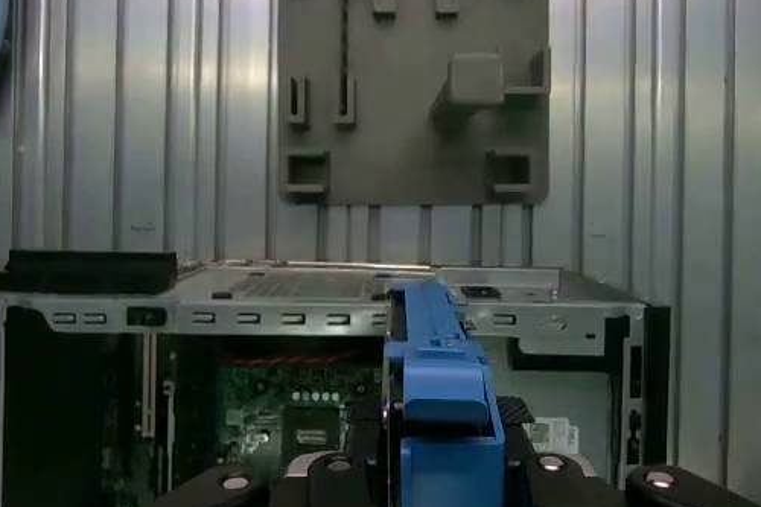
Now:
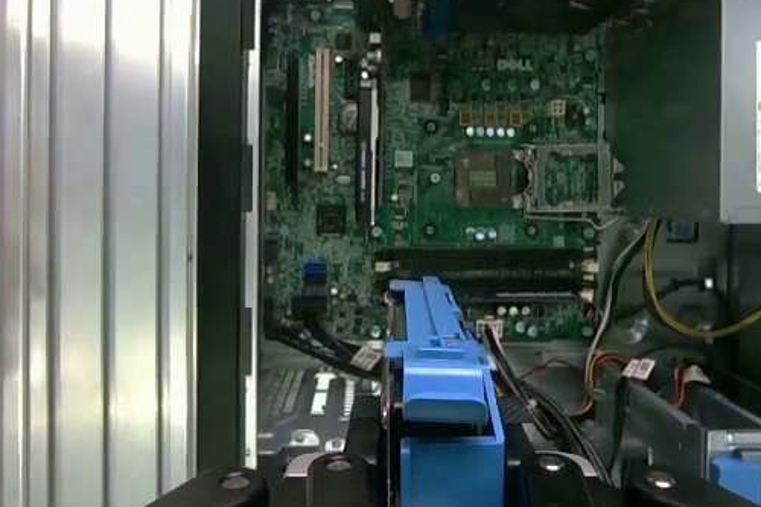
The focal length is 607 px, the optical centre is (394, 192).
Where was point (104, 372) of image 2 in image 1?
out of view
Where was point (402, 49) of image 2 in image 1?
hidden
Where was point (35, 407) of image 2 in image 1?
out of view
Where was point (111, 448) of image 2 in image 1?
out of view
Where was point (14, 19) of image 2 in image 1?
out of view
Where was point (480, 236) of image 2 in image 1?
hidden
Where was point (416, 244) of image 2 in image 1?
hidden
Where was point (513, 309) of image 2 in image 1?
out of view
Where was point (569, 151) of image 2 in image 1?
hidden
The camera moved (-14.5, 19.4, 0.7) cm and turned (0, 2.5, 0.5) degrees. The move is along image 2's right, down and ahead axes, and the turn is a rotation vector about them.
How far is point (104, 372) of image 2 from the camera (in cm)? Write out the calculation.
Same point in image 1: out of view, so can't triangulate
Depth by eye ≈ 44.5 cm
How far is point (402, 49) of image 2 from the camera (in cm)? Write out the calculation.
Same point in image 1: hidden, so can't triangulate
Depth by eye ≈ 43.8 cm
